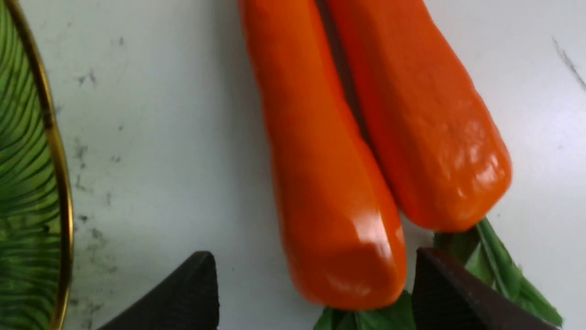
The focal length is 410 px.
- Roughly how far is the point at x=539, y=43 from the point at x=549, y=293 in the actual scene? [inches] Tell me briefly.
- About 4 in apart.
- Please report the distance between the lens and the point at x=192, y=28. [inches] Answer in a sentence.
- I'd say 6 in.
- what's the real distance the point at x=522, y=123 to the point at x=192, y=28
[inches] Tell me briefly.
- Roughly 5 in in a straight line.
- At what distance from the camera does the point at x=522, y=123 appear? [inches] Tell me briefly.
- 6 in or so.
- Is the point at x=539, y=43 more than 4.5 in from where the picture was taken? Reply YES or NO.
- YES
- How much distance separates the camera from the point at x=167, y=177? [inches] Answer in a sentence.
- It's about 6 in away.
- I want to know how far the point at x=175, y=222 is from the point at x=69, y=30. [inches] Tell me briefly.
- Roughly 3 in.
